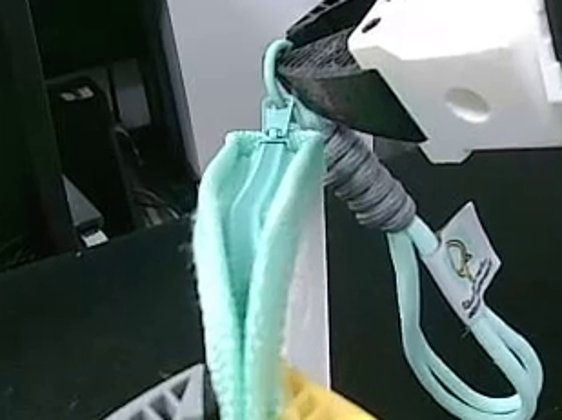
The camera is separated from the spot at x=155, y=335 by 52 centimetres.
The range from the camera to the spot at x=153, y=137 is 190 centimetres.
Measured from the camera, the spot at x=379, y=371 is 46 centimetres away.
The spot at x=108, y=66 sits 180 centimetres from the camera.
